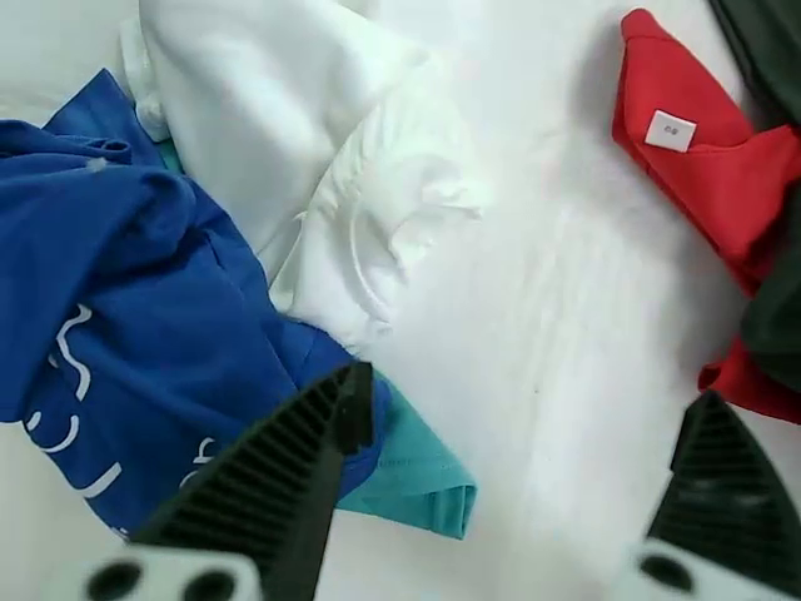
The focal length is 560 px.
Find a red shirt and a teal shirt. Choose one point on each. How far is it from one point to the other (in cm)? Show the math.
Red shirt: pixel (715, 162), depth: about 21.3 cm
Teal shirt: pixel (421, 476), depth: about 26.1 cm
Gap across the image: about 17.1 cm
Depth gap = 26.1 - 21.3 = 4.8 cm
Total distance = sqrt(gap across the image^2 + depth gap^2) = sqrt(17.1^2 + 4.8^2) = 17.8 cm
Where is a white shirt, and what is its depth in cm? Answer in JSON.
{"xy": [313, 127], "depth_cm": 22.6}
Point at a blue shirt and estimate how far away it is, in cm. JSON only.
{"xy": [139, 287], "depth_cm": 19.9}
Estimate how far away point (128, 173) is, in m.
0.189
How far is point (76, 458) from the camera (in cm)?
20.6
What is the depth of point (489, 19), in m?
0.249
